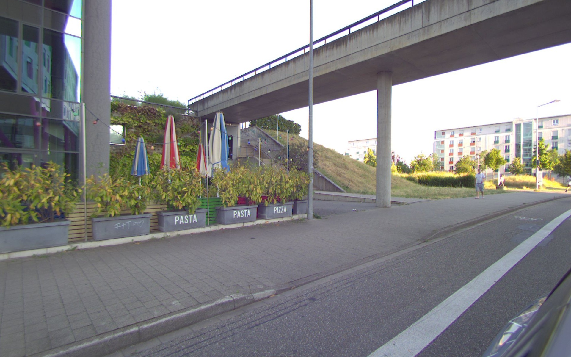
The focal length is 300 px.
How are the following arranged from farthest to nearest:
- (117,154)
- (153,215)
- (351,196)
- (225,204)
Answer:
(117,154) > (351,196) > (225,204) > (153,215)

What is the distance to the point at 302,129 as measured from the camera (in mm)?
31940

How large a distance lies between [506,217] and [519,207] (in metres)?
3.79

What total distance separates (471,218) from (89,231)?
33.0ft

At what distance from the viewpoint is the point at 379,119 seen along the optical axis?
491 inches

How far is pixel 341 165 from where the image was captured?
26782 mm

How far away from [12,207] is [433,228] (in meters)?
8.55

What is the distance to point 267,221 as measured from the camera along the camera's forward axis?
8133 mm

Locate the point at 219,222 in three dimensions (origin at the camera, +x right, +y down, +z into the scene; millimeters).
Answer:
(-1579, 1154, 7491)

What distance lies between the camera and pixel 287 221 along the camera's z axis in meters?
8.36

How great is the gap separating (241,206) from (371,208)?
5905mm

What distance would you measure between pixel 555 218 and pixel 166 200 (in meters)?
12.4

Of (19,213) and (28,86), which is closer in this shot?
(19,213)

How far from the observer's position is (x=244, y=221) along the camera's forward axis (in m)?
7.66

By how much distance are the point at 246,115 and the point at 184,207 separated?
1563 centimetres

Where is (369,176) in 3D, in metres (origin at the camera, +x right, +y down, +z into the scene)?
(7.84, 0.15, 26.40)

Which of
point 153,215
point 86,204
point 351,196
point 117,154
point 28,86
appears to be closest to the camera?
point 86,204

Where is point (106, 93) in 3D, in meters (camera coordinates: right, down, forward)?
(-4.47, -2.00, 7.50)

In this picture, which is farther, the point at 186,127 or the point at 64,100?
the point at 186,127

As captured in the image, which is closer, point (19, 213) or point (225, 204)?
point (19, 213)

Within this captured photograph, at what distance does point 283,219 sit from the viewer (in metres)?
8.56

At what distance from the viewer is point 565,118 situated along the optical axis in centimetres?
7836

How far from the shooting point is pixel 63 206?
5.13m
